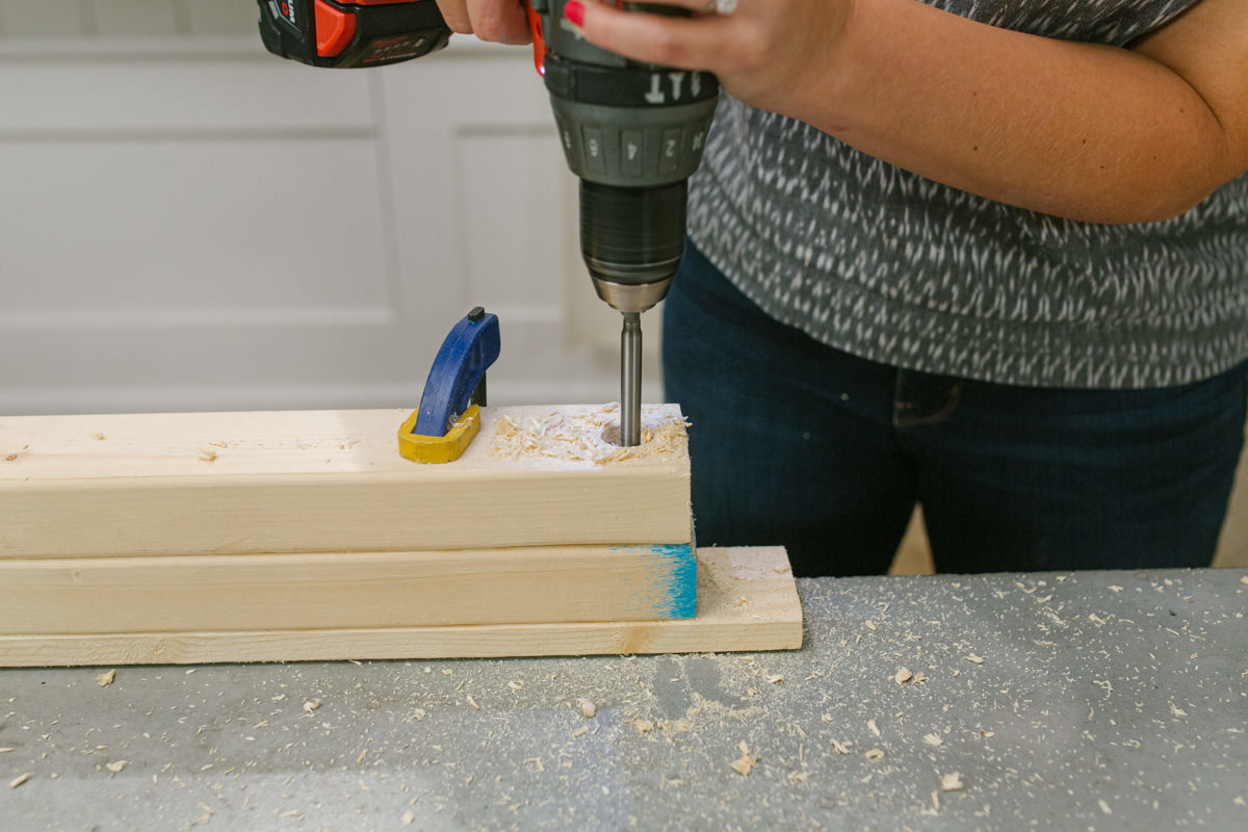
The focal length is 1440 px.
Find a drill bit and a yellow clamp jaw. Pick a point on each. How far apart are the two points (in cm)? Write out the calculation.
Drill bit: pixel (630, 381), depth ~ 76.6 cm
Yellow clamp jaw: pixel (438, 443), depth ~ 76.4 cm
Gap across the image ~ 10.7 cm
Depth gap = 76.6 - 76.4 = 0.2 cm
Straight-line distance = sqrt(gap across the image**2 + depth gap**2) = sqrt(10.7**2 + 0.2**2) = 10.7 cm
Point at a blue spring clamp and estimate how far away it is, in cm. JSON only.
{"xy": [453, 392], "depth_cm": 77.9}
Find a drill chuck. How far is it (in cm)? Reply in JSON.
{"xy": [632, 241], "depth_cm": 68.3}
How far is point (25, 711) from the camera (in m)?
0.760
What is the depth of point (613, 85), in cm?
64.2
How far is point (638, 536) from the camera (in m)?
0.776
